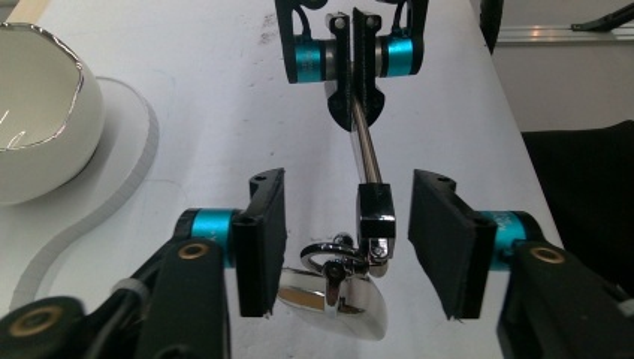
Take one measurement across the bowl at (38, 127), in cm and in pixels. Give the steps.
Real size ≈ 11.5 cm
Edges: (52, 33), (52, 190)
Size in the image = 190 − 33 = 157 px
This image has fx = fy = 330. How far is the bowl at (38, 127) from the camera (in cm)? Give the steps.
Distance = focal length × real size ÷ size in the image = 330 × 11.5 ÷ 157 = 24.2 cm
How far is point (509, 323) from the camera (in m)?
0.072
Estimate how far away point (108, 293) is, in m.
0.228
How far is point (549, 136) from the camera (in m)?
0.349
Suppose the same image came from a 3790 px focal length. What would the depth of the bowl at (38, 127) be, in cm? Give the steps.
Distance = focal length × real size ÷ size in the image = 3790 × 11.5 ÷ 157 = 277.6 cm
